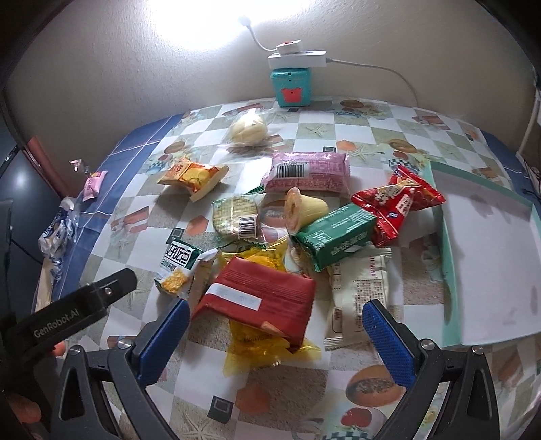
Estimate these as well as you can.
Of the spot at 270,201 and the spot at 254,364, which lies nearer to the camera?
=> the spot at 254,364
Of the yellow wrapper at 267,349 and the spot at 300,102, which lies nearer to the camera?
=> the yellow wrapper at 267,349
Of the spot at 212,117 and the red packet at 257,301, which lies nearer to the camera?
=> the red packet at 257,301
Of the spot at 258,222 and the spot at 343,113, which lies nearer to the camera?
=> the spot at 258,222
